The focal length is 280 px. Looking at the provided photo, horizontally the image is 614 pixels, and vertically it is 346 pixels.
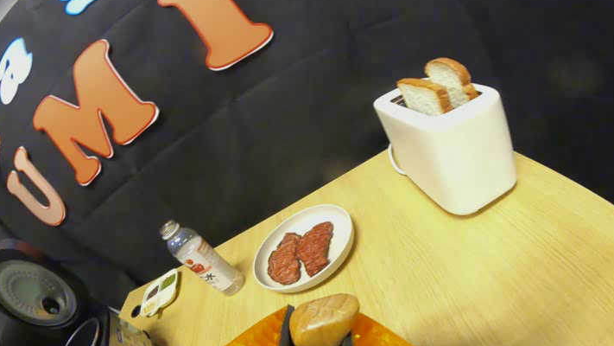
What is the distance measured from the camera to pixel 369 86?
0.560 meters

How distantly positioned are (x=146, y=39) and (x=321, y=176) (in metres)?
0.551

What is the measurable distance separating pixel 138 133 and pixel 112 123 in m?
0.080

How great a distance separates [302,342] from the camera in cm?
10.1

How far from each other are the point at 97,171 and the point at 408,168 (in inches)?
28.72

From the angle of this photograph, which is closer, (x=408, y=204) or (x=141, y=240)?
(x=408, y=204)

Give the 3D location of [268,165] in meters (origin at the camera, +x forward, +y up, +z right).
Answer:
(0.624, 0.019, -0.089)

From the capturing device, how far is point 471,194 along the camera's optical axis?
27.5cm

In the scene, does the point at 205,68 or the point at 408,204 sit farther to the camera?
the point at 205,68

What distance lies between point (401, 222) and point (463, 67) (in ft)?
0.838

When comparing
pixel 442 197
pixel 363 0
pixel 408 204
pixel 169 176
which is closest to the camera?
pixel 442 197

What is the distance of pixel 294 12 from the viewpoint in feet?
1.570

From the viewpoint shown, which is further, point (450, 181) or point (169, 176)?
point (169, 176)

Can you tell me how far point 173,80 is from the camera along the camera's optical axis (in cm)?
51.5

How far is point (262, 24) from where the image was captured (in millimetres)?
485

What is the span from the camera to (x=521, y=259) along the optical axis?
0.688 ft

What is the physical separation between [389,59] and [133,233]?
852 millimetres

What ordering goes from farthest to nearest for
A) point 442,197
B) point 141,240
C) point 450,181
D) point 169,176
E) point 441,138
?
point 141,240
point 169,176
point 442,197
point 450,181
point 441,138

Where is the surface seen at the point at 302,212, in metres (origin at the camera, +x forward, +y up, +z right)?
(0.520, -0.085, -0.008)

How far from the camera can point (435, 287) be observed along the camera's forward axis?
0.254 m

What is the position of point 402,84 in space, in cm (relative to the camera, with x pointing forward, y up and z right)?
(30.7, 12.4, 11.6)

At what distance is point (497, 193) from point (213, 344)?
0.490m

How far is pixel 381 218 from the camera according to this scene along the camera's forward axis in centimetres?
41.8
